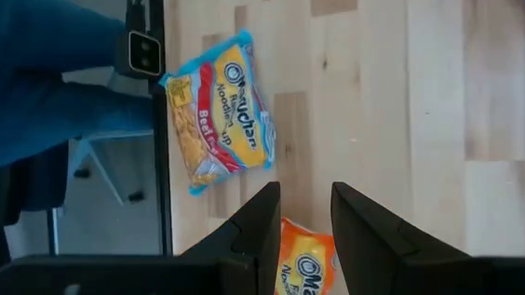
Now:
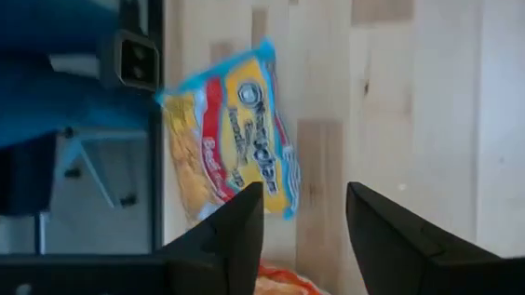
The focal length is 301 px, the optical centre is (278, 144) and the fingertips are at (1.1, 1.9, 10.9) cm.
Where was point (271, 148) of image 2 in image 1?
[250, 113]
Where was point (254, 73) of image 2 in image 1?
[236, 56]
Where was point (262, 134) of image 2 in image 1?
[242, 101]
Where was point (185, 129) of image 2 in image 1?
[184, 103]
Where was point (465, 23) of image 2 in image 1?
[396, 10]
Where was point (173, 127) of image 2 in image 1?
[174, 103]
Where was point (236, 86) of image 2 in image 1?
[223, 66]
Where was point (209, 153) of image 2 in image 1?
[204, 120]
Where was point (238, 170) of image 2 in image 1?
[226, 132]
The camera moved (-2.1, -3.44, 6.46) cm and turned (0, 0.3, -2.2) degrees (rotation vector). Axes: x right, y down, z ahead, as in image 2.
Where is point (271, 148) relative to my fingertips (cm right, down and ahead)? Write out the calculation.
Match in image 1: (250, 113)
Lens distortion: small
Without the rotation = (250, 113) rotated by (0, -0.3, 2.2) degrees = (250, 112)
Shift in y = 112 - 148 = -36 px
Pixels from centre = 112 - 144 = -32 px
Depth = (focal length × move down - pixels from centre × move ahead) / shift = (301 × (-3.44) - (-32) × 6.46) / (-36) = (-1035.44 - (-206.72)) / (-36) = -828.72 / (-36) = 23.0 cm
Right of the camera = (x - centre x) × depth / focal length = (271 - 278) × 23.0 / 301 = -0.5 cm
Down from the camera = (y - centre y) × depth / focal length = (148 - 144) × 23.0 / 301 = 0.3 cm
From the fingertips = (right, down, depth) - fingertips = (-0.5, 0.3, 23.0) - (1.1, 1.9, 10.9) = (-1.6, -1.6, 12.1) cm
Is that point where the fingertips would close? no
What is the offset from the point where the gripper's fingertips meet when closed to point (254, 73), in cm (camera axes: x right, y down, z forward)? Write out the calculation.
Match in image 1: (236, 56)
Lens distortion: small
Without the rotation = (236, 56) rotated by (0, -0.3, 2.2) degrees = (238, 54)
Shift in y = 54 - 73 = -19 px
Pixels from centre = 54 - 144 = -90 px
Depth = (focal length × move down - pixels from centre × move ahead) / shift = (301 × (-3.44) - (-90) × 6.46) / (-19) = (-1035.44 - (-581.4)) / (-19) = -454.04 / (-19) = 23.9 cm
Right of the camera = (x - centre x) × depth / focal length = (254 - 278) × 23.9 / 301 = -1.9 cm
Down from the camera = (y - centre y) × depth / focal length = (73 - 144) × 23.9 / 301 = -5.6 cm
From the fingertips = (right, down, depth) - fingertips = (-1.9, -5.6, 23.9) - (1.1, 1.9, 10.9) = (-3.0, -7.5, 13.0) cm
Is that point where the fingertips would close? no
